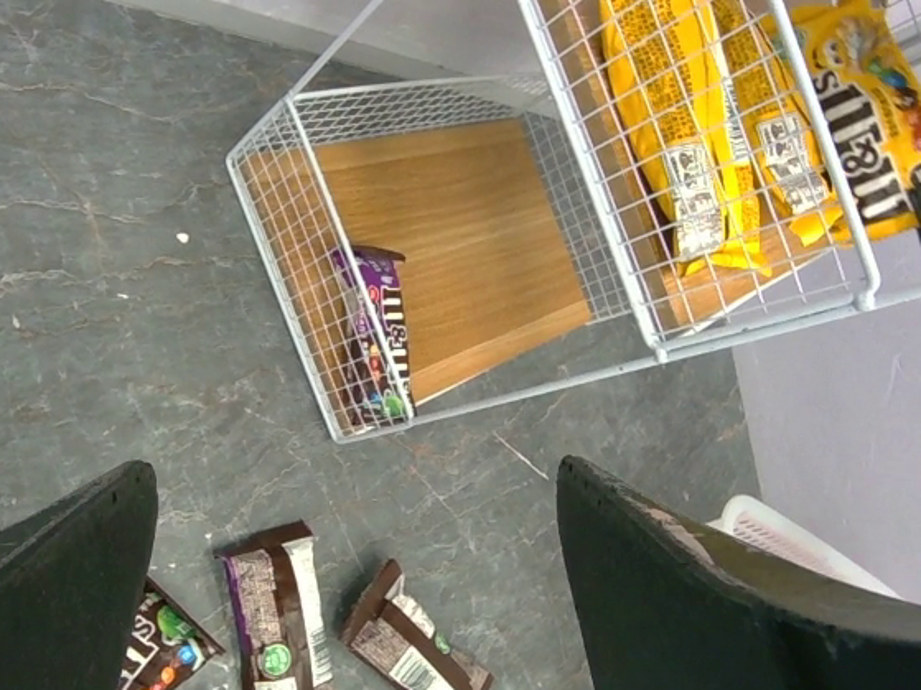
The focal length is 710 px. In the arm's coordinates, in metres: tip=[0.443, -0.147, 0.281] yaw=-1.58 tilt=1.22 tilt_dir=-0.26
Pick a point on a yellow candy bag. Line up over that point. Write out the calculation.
Yellow candy bag: at (892, 147)
Spot straight below the gripper: (66, 537)
Gap right in the picture ≈ 0.299 m
Gap up in the picture ≈ 0.177 m
Picture right, in the arm's axes = (cos(yaw), sin(yaw)) = (cos(-1.58), sin(-1.58)) = (-0.009, -1.000)
Picture up, in the arm's axes = (-sin(yaw), cos(yaw)) = (1.000, -0.009)
Move = gap right * picture right + gap up * picture up = 0.299 * (-0.009, -1.000) + 0.177 * (1.000, -0.009) = (0.174, -0.301) m
Goal = tip + move = (0.443, -0.147) + (0.174, -0.301) = (0.617, -0.448) m
Distance to move = sqrt(0.174^2 + (-0.301)^2) = 0.348 m
Already lined up (within 0.02 m)? 0.348 >= 0.02, so no
